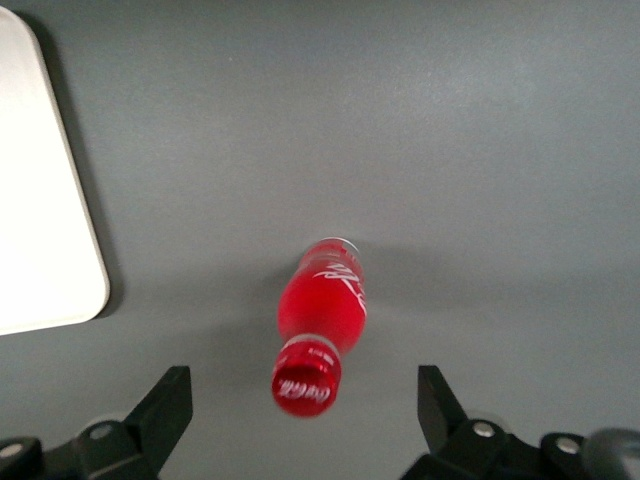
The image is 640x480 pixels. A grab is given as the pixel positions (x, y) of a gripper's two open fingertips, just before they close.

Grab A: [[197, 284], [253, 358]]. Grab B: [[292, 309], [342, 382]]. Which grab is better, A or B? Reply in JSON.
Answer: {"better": "B", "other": "finger_hits_object"}

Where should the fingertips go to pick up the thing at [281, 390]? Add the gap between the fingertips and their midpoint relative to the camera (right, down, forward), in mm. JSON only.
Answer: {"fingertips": [[257, 342], [363, 359]], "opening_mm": 50, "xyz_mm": [-6, 51, 178]}

